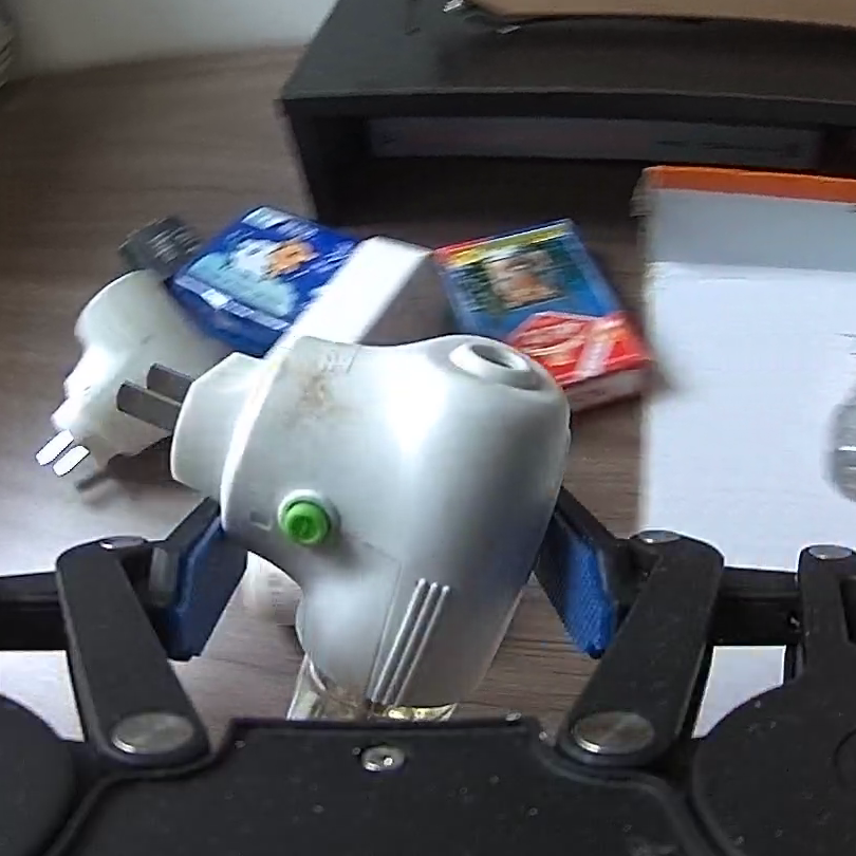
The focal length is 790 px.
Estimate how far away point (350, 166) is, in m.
0.392
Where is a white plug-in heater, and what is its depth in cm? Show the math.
Position in the image: (390, 485)
Opposite edges: (223, 526), (546, 526)
Apparent size = 546 − 223 = 323 px
Real size ≈ 4.8 cm
Distance = focal length × real size / apparent size = 790 × 4.8 / 323 = 11.7 cm
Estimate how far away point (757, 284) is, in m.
0.309
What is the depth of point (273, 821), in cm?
4.8
